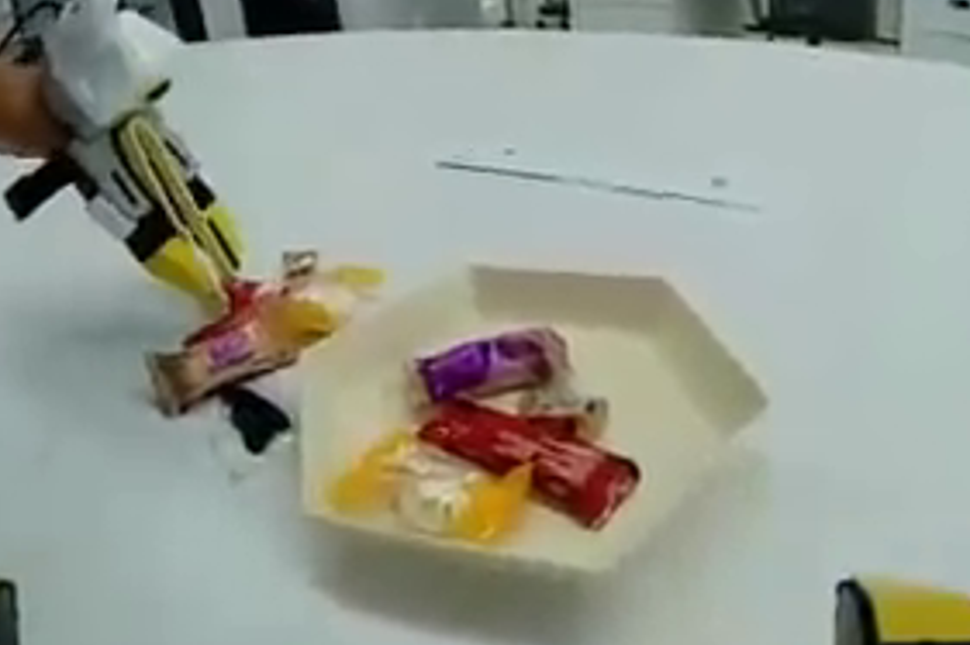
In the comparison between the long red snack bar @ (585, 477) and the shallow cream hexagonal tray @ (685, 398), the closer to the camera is the long red snack bar.
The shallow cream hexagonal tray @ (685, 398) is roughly 203 millimeters across.
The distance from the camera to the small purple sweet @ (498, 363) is 352 millimeters.
